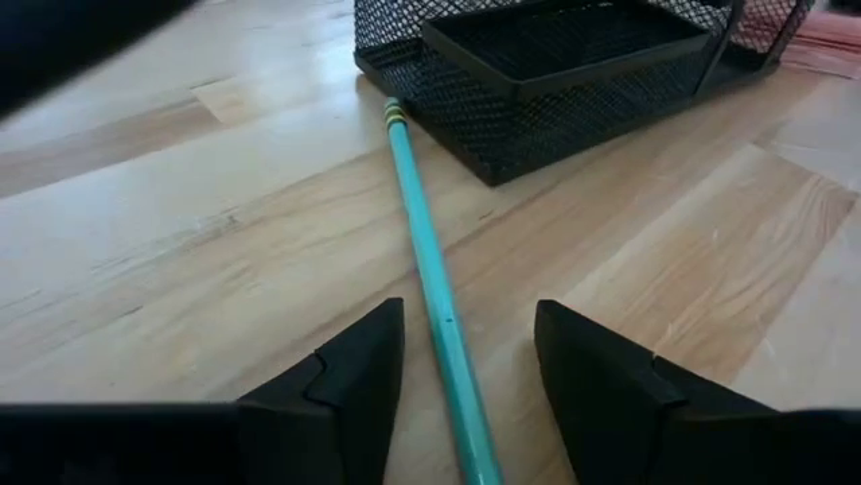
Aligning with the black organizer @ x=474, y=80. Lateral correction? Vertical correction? 3 mm right / 58 mm up
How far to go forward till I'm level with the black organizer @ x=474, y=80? 59 mm
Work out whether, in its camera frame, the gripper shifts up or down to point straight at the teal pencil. down
